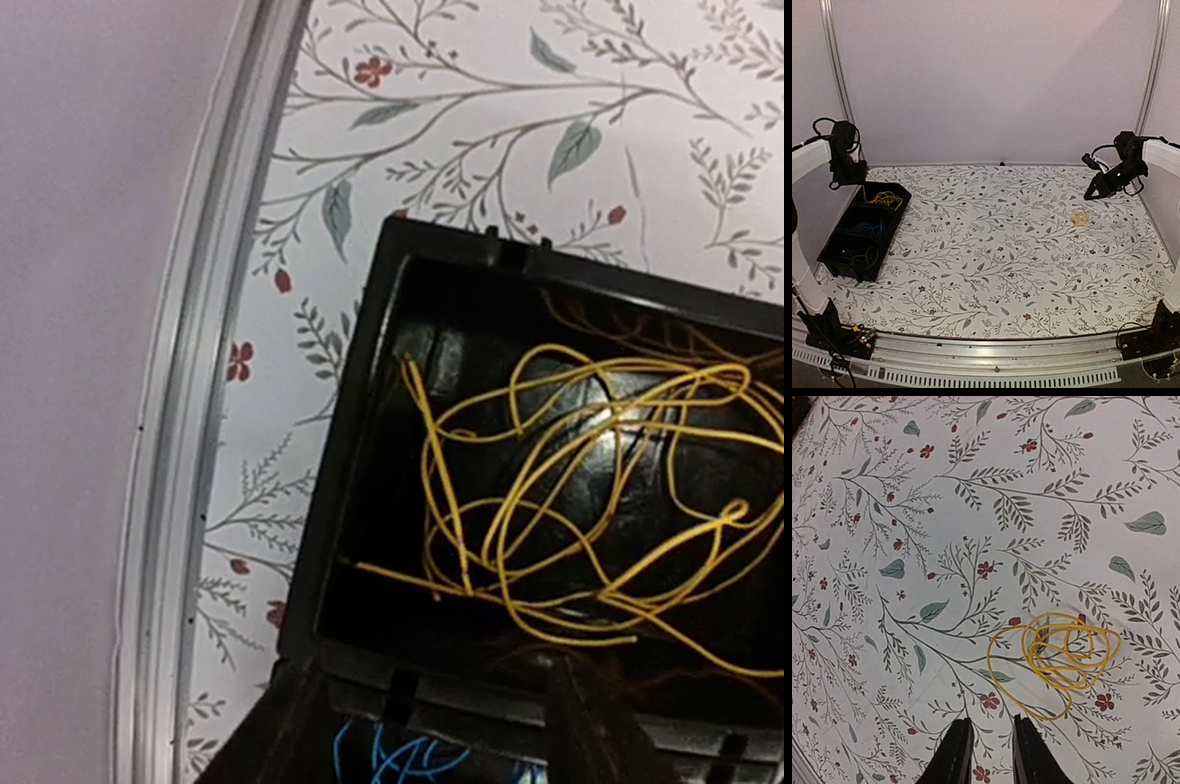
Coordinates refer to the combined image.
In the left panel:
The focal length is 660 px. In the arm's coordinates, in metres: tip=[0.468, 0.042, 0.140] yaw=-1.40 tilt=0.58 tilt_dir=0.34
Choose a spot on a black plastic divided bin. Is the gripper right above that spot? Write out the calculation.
Black plastic divided bin: pixel (375, 348)
Where the gripper would land: (481, 554)
Gap right in the picture ≈ -0.023 m
Gap up in the picture ≈ 0.063 m
Picture right, in the arm's axes = (cos(yaw), sin(yaw)) = (cos(-1.40), sin(-1.40)) = (0.170, -0.985)
Picture up, in the arm's axes = (-sin(yaw), cos(yaw)) = (0.985, 0.170)
Move = gap right × picture right + gap up × picture up = -0.023 × (0.170, -0.985) + 0.063 × (0.985, 0.170) = (0.058, 0.033) m
New position = tip + move = (0.468, 0.042) + (0.058, 0.033) = (0.526, 0.075) m
Length of the move = √(0.058² + 0.033²) = 0.067 m
Lined up (within 0.02 m)? 0.067 ≥ 0.02, so no
